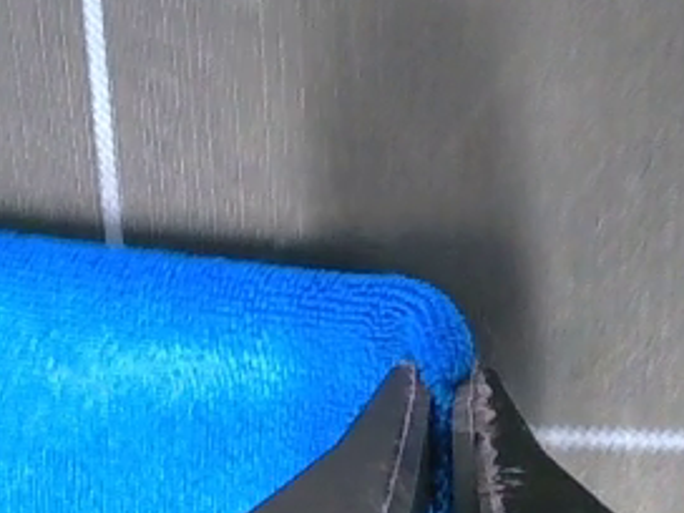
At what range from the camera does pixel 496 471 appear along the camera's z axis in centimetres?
9.9

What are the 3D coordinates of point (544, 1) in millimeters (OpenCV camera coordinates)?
(30, -38, 143)

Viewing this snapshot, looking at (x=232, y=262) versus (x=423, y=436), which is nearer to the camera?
(x=423, y=436)

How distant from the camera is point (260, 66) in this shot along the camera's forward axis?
154 mm

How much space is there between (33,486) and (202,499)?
0.094 feet

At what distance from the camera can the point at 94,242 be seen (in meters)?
0.167

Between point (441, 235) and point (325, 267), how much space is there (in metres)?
0.020

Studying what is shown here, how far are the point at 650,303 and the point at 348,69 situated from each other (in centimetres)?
5.9

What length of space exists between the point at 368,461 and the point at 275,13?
0.077 m

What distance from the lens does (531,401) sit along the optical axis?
0.159m

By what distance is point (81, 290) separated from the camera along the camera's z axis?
0.161 metres

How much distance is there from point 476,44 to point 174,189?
0.053m

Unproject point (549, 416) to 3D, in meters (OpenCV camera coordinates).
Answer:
(0.034, 0.026, 0.159)

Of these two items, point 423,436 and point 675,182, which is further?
point 675,182

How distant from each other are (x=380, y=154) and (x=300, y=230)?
0.018 meters

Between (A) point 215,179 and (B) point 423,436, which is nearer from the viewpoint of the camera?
(B) point 423,436

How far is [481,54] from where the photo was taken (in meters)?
0.147

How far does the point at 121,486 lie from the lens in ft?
0.546

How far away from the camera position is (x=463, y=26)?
0.146 metres

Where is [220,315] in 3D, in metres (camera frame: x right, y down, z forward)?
(-0.019, 0.009, 0.156)

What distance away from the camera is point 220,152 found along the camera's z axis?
0.521 feet
